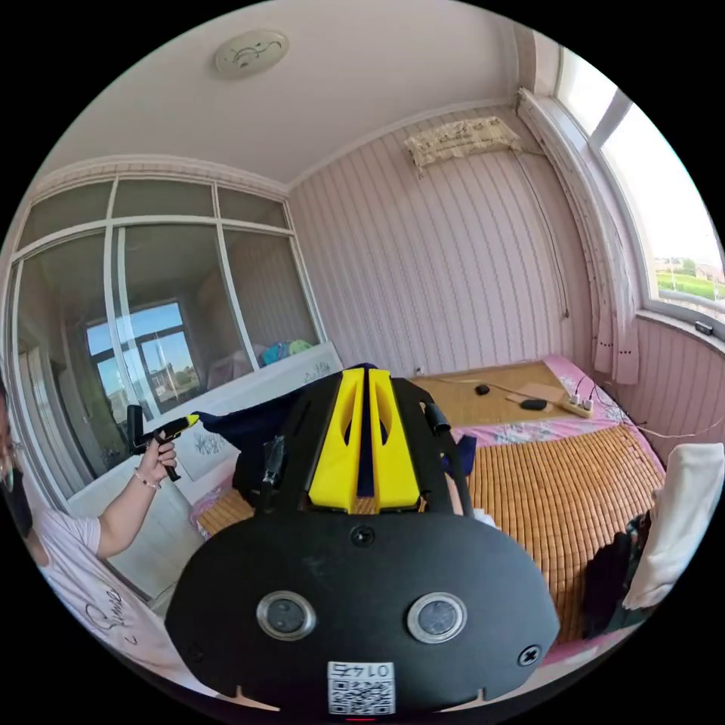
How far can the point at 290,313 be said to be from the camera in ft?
7.459

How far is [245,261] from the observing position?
5.757 ft

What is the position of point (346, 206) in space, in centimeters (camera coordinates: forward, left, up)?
(187.6, 19.4, 174.9)

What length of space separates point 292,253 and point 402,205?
137.5cm

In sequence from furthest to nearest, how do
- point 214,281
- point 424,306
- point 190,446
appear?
point 424,306 → point 214,281 → point 190,446

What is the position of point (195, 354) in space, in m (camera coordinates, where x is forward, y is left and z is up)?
(1.339, 1.311, 0.122)

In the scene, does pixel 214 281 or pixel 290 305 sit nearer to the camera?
pixel 214 281

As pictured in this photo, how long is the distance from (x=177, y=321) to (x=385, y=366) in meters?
2.003

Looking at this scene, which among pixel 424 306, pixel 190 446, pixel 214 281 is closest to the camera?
pixel 190 446

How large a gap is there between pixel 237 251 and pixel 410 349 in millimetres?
2016

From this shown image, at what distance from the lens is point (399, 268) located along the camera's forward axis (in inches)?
75.43

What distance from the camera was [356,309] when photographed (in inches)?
88.90

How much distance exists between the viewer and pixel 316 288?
2370mm

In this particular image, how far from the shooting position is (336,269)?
2.188 metres

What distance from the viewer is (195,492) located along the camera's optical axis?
39.41 inches

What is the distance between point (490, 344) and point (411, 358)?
2.671ft

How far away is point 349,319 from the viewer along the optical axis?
7.668 feet

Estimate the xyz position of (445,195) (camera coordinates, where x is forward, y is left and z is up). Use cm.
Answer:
(147.0, -74.0, 159.2)

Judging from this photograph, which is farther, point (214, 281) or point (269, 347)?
point (269, 347)

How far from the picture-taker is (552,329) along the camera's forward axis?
4.834 ft

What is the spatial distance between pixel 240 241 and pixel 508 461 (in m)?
2.679

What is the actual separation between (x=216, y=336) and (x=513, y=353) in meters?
2.645

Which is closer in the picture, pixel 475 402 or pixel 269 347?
pixel 475 402
